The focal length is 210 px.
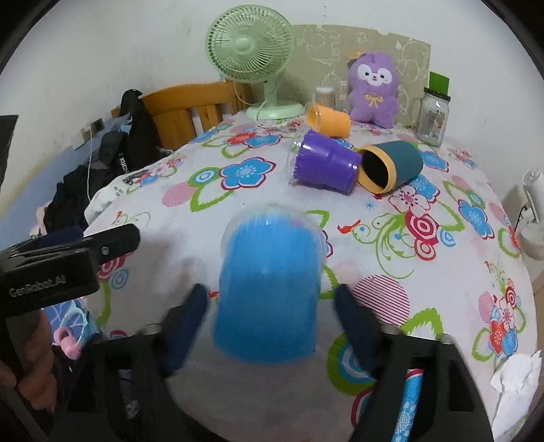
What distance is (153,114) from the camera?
773mm

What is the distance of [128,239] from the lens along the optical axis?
0.114 m

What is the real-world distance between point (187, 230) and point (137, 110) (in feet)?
2.839

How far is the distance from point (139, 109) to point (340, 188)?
96.1cm

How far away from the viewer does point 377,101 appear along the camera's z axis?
15.25 inches

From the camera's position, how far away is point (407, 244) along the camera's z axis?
0.615ft

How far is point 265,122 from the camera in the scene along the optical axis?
1.546ft

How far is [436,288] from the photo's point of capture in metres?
0.148

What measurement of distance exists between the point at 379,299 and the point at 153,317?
20.1cm

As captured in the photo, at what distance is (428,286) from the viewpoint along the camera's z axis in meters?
0.152

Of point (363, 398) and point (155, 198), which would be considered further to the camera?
point (155, 198)

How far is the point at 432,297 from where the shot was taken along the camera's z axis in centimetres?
14.3

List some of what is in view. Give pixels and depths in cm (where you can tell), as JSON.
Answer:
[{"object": "purple plush toy", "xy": [374, 88], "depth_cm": 37.4}, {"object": "cotton-swab tub", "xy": [324, 95], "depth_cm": 48.4}, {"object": "purple cup", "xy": [323, 167], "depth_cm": 22.4}, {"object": "glass jar", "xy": [432, 115]}, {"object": "green desk fan", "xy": [251, 51]}, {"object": "blue cup", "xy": [268, 289], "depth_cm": 10.3}]

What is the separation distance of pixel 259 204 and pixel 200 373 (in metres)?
0.192

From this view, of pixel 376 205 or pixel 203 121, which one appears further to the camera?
pixel 203 121

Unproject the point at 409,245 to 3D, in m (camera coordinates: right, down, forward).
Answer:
(0.146, 0.014, 0.186)

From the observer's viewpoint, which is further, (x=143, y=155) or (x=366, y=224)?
(x=143, y=155)

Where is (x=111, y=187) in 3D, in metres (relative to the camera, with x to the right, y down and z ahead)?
(-0.449, -0.128, 0.456)
